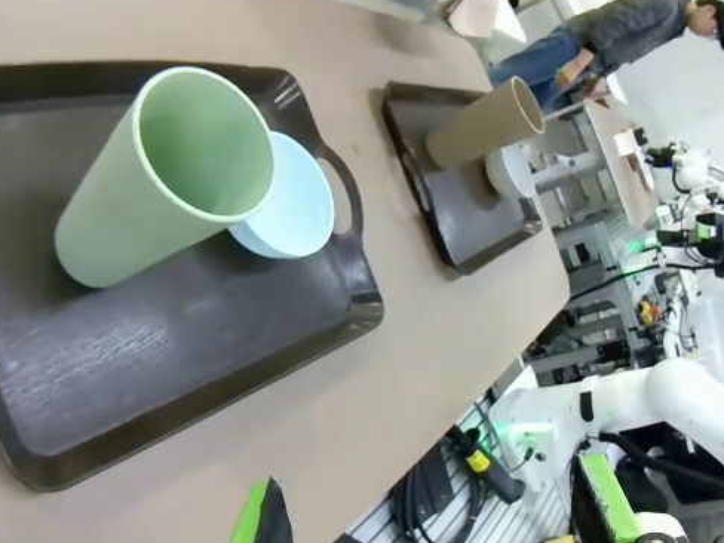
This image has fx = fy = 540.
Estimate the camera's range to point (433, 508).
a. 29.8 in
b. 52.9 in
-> a. 29.8 in
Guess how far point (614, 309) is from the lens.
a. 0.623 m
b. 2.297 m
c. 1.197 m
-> b. 2.297 m
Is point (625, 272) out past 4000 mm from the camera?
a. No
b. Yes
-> a. No
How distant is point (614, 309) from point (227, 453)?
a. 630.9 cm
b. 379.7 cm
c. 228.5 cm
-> c. 228.5 cm
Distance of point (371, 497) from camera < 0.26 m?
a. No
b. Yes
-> a. No
